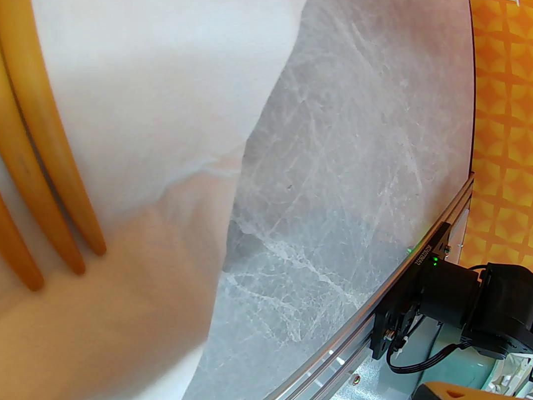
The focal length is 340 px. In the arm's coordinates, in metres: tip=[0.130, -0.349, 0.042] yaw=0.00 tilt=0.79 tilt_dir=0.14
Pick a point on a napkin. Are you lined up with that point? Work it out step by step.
Napkin: at (148, 95)
Spot straight below the gripper: (202, 360)
Gap right in the picture ≈ -0.004 m
Gap up in the picture ≈ 0.081 m
Picture right, in the arm's axes = (cos(yaw), sin(yaw)) = (cos(0.00), sin(0.00)) = (1.000, 0.000)
Picture up, in the arm's axes = (-sin(yaw), cos(yaw)) = (0.000, 1.000)
Move = gap right * picture right + gap up * picture up = -0.004 * (1.000, 0.000) + 0.081 * (0.000, 1.000) = (-0.004, 0.081) m
Target = tip + move = (0.130, -0.349) + (-0.004, 0.081) = (0.126, -0.268) m
Length of the move = sqrt((-0.004)^2 + 0.081^2) = 0.081 m
Lined up (within 0.02 m)? 0.081 >= 0.02, so no
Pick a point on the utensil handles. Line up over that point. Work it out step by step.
Utensil handles: at (14, 135)
Spot straight below the gripper: (202, 360)
Gap right in the picture ≈ -0.041 m
Gap up in the picture ≈ 0.075 m
Picture right, in the arm's axes = (cos(yaw), sin(yaw)) = (cos(0.00), sin(0.00)) = (1.000, 0.000)
Picture up, in the arm's axes = (-sin(yaw), cos(yaw)) = (0.000, 1.000)
Move = gap right * picture right + gap up * picture up = -0.041 * (1.000, 0.000) + 0.075 * (0.000, 1.000) = (-0.041, 0.075) m
Target = tip + move = (0.130, -0.349) + (-0.041, 0.075) = (0.089, -0.274) m
Length of the move = sqrt((-0.041)^2 + 0.075^2) = 0.085 m
Lined up already (within 0.02 m)? 0.085 >= 0.02, so no
